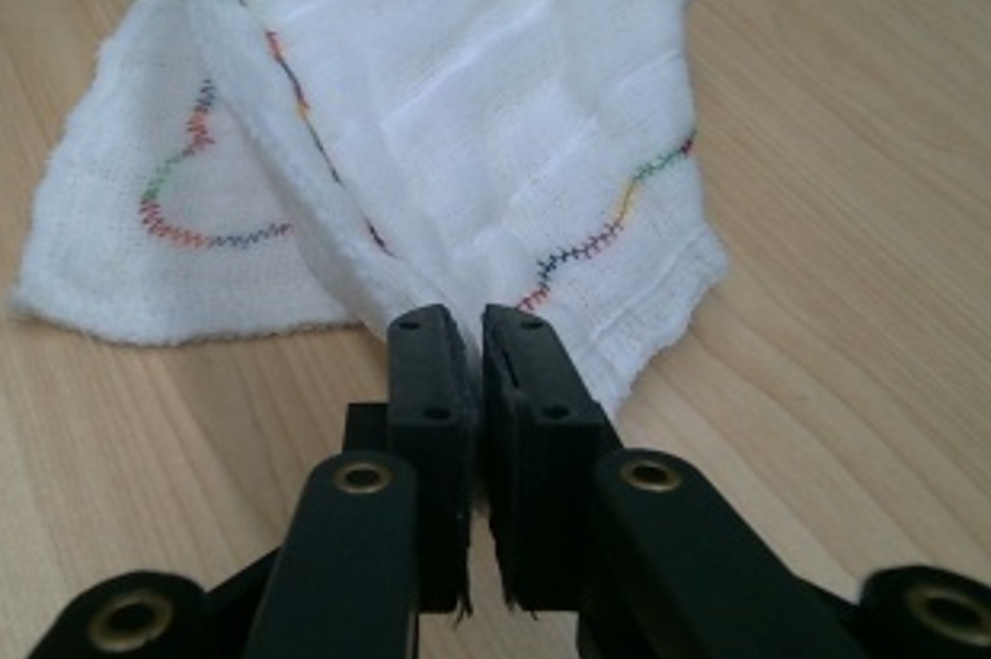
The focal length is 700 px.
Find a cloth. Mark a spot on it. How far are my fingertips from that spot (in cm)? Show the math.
Where the fingertips would meet: pixel (463, 353), depth ≈ 11.2 cm
Cloth: pixel (445, 65), depth ≈ 18.8 cm
Forward = object depth - fingertip depth = 18.8 - 11.2 = 7.6 cm
Right of the fingertips ≈ 0.1 cm
Down from the fingertips ≈ -7.4 cm
Straight-line distance = √(forward² + right² + down²) = √(7.6² + 0.1² + (-7.4)²) = 10.6 cm
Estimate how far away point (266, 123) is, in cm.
16.9
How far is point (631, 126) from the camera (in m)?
0.182
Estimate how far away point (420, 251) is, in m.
0.163
